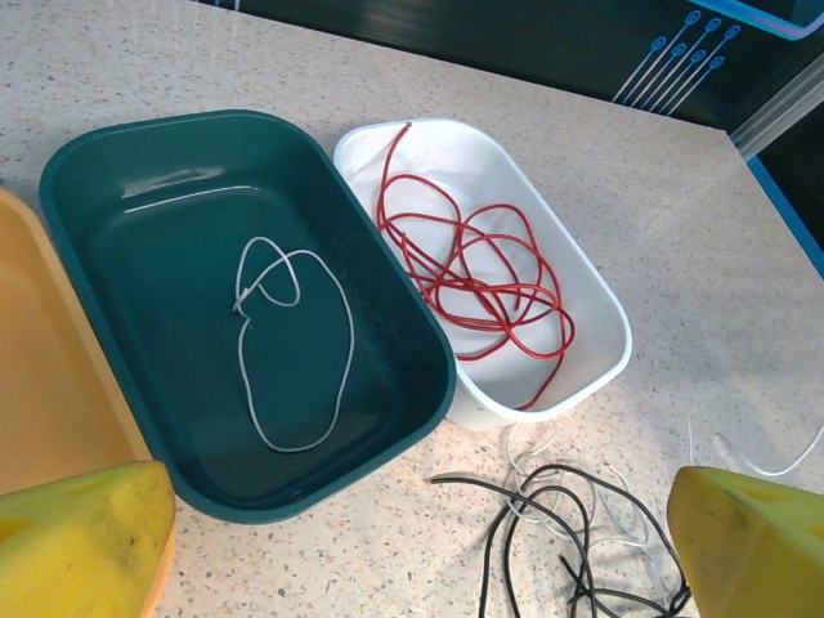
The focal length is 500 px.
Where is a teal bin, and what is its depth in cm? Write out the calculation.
Location: (90, 206)
Endpoints: (111, 368), (371, 224)
Size in the image = √((371 − 111)² + (368 − 224)²) = 297 px
Physical size ≈ 16.6 cm
Distance = focal length × physical size / size in the image = 500 × 16.6 / 297 = 27.9 cm
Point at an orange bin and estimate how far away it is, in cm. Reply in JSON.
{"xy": [52, 374], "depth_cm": 27.1}
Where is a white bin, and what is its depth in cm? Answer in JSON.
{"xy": [605, 309], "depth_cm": 38.2}
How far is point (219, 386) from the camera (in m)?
0.299
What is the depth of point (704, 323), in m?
0.515
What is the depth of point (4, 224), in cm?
25.8
